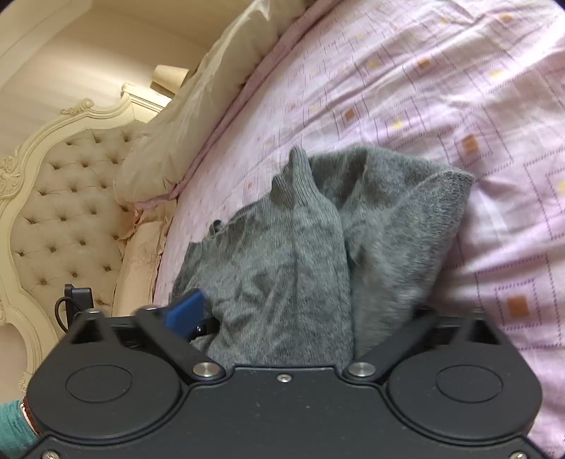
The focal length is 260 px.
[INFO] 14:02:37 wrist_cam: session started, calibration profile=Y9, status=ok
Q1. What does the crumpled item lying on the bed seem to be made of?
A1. It seems to be made of soft woven or knitted fabric.

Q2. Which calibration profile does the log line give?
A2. The log line gives calibration profile Y9.

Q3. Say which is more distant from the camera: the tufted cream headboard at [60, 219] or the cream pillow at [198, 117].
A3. tufted cream headboard

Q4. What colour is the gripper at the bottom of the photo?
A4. The gripper is black.

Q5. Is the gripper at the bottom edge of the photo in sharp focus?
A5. No, slightly blurry

